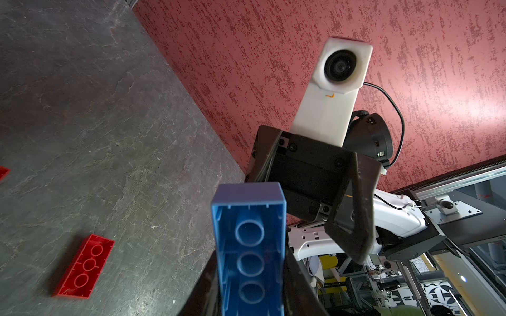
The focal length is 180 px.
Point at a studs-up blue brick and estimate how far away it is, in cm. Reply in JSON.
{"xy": [248, 206], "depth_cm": 7.9}
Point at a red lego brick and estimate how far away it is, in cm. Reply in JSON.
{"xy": [78, 282], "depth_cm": 21.4}
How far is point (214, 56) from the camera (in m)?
0.59
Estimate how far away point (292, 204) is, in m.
0.17
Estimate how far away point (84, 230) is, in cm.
25.1
